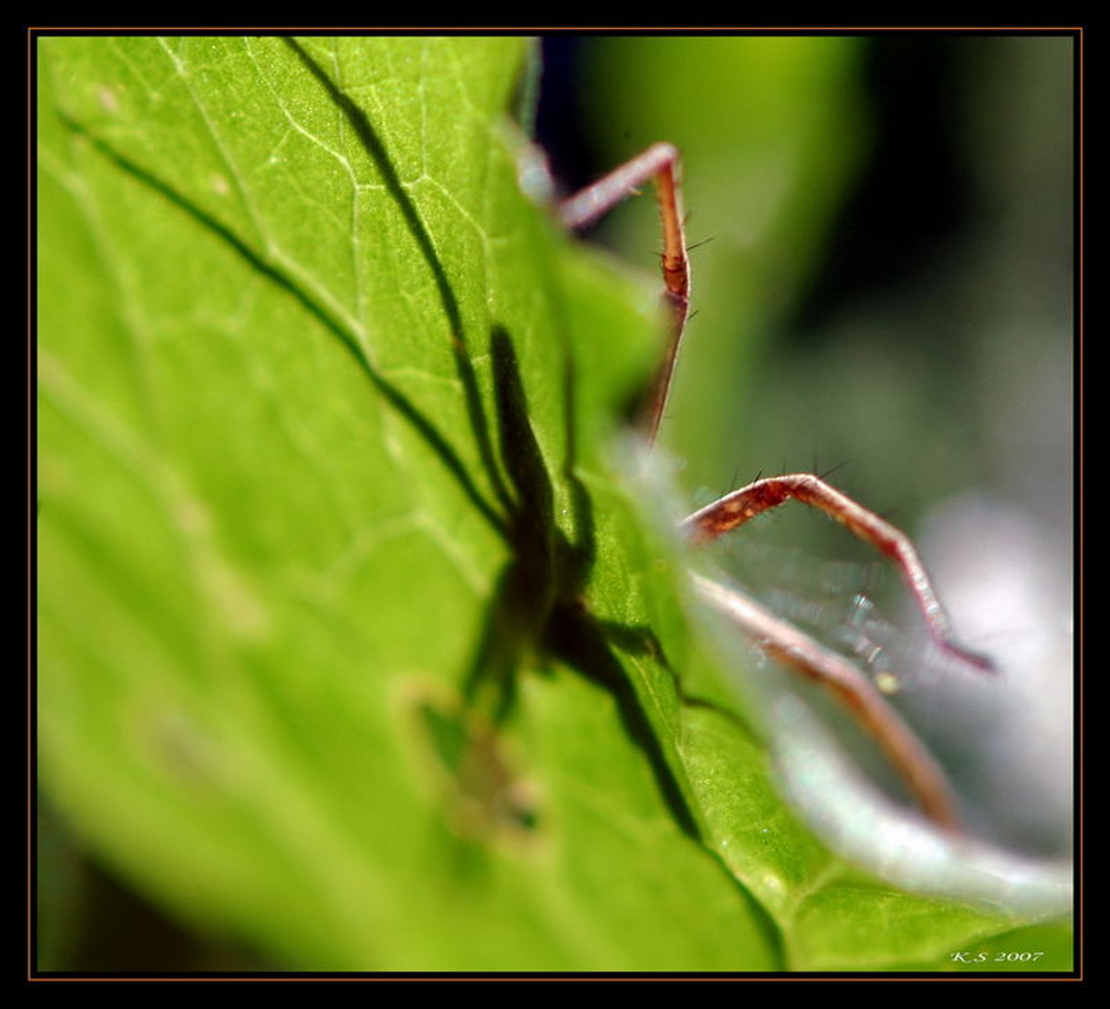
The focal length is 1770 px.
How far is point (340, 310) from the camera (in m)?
0.069
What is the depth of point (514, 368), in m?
0.075
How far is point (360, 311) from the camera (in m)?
0.070
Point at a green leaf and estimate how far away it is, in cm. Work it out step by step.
Location: (385, 544)
Endpoints: (100, 38), (613, 968)
Size in the image = √((613 − 100)² + (968 − 38)²) = 1062 px
True size ≈ 3.8 cm
Distance = focal length × true size ÷ size in the image = 1770 × 3.8 ÷ 1062 = 6.3 cm
